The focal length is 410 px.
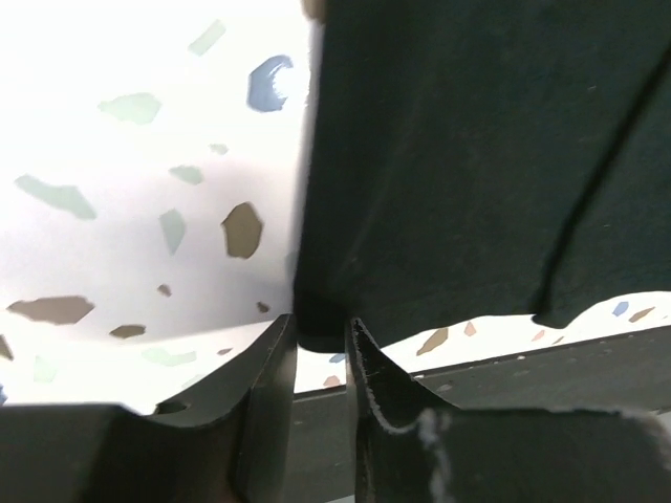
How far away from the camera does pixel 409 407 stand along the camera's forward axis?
0.070 m

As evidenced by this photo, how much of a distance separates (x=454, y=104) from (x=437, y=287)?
0.075m

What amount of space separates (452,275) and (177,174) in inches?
4.34

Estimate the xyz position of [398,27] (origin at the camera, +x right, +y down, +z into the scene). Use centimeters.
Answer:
(1.4, -5.8, 10.3)

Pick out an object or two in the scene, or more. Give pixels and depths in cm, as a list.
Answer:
- black cloth [472, 157]: 13.6 cm

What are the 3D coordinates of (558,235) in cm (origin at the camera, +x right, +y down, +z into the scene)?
(9.1, -0.8, 17.2)

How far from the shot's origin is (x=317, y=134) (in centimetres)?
11.4

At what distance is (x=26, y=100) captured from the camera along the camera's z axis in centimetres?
9.0

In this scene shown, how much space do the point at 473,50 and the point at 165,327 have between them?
0.429 ft

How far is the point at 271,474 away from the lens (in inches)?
4.00

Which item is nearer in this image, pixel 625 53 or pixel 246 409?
pixel 246 409

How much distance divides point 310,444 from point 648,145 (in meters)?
0.202

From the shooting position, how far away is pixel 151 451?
45 mm

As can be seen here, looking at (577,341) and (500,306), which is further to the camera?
(577,341)

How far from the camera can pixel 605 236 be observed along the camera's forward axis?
17.8 cm

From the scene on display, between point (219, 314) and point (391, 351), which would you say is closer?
point (219, 314)

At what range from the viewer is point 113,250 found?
117 mm

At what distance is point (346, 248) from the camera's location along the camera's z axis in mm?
142
